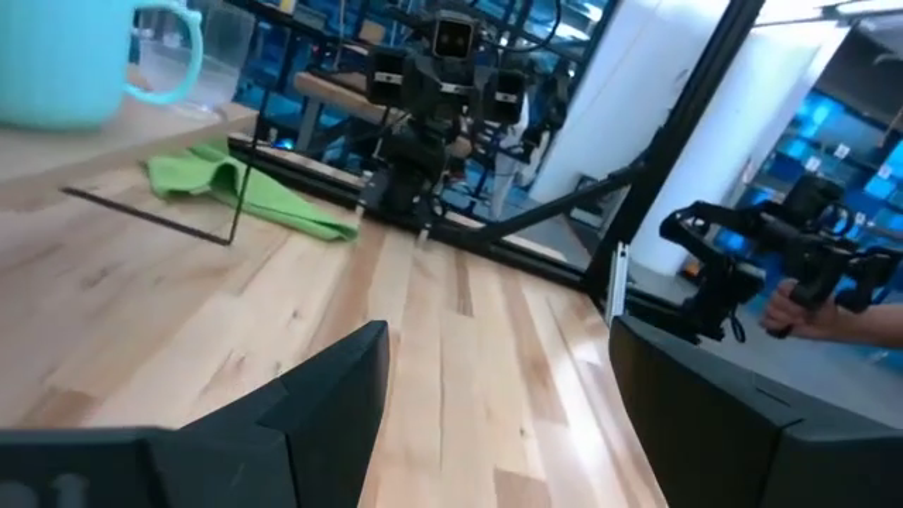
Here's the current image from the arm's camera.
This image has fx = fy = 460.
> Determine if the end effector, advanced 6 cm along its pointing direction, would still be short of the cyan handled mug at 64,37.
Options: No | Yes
Yes
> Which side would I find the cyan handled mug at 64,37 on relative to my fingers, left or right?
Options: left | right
left
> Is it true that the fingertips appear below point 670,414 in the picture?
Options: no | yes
no
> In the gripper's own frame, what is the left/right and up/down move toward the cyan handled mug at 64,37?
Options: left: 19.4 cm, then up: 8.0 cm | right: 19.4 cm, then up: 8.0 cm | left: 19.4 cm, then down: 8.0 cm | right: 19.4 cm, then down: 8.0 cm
left: 19.4 cm, then up: 8.0 cm
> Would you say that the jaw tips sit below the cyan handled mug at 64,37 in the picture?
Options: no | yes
yes
